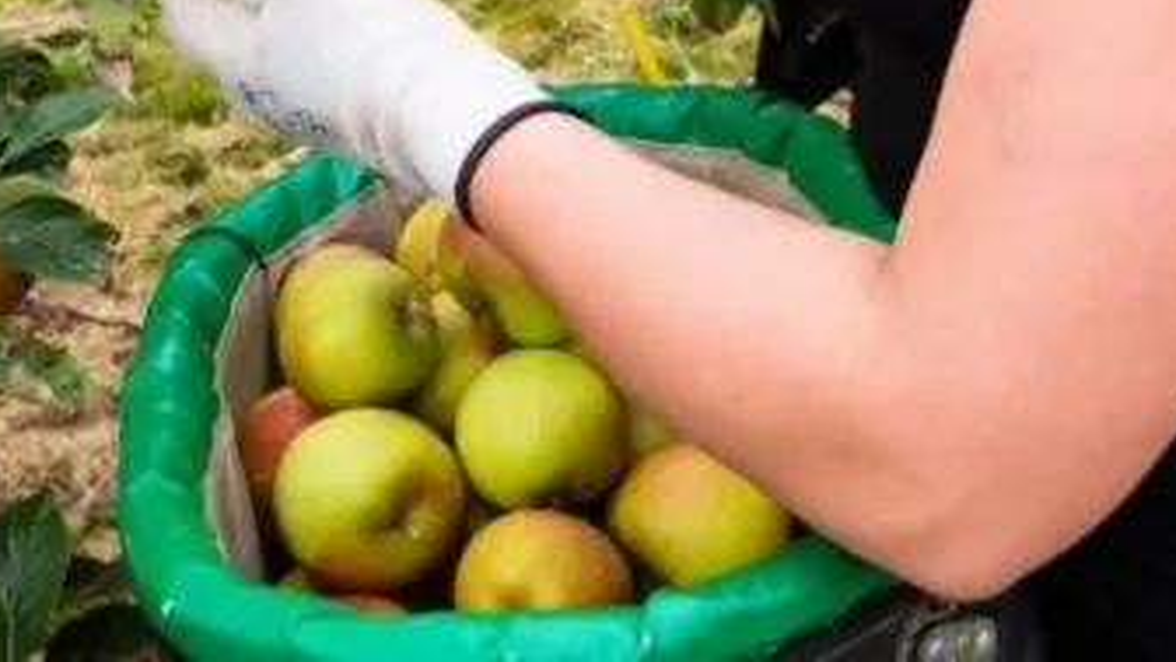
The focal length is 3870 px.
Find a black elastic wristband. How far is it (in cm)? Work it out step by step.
Pixel: (491, 141)
Endpoints: (456, 204), (544, 99)
Apparent size = √((544 − 456)² + (204 − 99)²) = 137 px
Actual size ≈ 4.9 cm
Depth = focal length × actual size / apparent size = 3870 × 4.9 / 137 = 138.4 cm
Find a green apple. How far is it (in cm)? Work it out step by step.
Pixel: (369, 502)
Endpoints: (274, 499), (467, 502)
Apparent size = √((467 − 274)² + (502 − 499)²) = 193 px
Actual size ≈ 7.4 cm
Depth = focal length × actual size / apparent size = 3870 × 7.4 / 193 = 148.4 cm
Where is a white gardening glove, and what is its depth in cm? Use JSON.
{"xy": [341, 47], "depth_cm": 147.0}
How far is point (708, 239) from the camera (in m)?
1.307
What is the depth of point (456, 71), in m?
1.410
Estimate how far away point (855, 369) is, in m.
1.252
